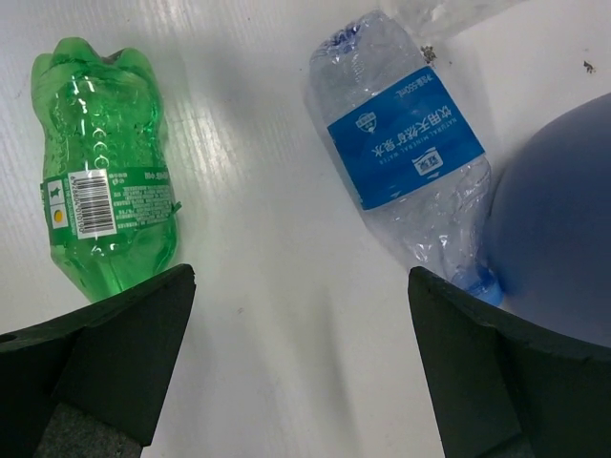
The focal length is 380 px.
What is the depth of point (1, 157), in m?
0.211
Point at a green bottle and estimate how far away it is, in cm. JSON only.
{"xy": [105, 188], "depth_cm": 17.3}
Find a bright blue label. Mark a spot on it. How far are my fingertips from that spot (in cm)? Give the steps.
Where the fingertips would meet: at (299, 274), depth ≈ 14.9 cm
Bright blue label: at (408, 137), depth ≈ 22.7 cm
Ahead = object depth - fingertip depth = 22.7 - 14.9 = 7.8 cm
Right of the fingertips ≈ 6.3 cm
Down from the fingertips ≈ -7.3 cm
Distance = √(ahead² + right² + down²) = √(7.8² + 6.3² + (-7.3)²) = 12.4 cm
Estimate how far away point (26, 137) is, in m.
0.215
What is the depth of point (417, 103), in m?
0.225
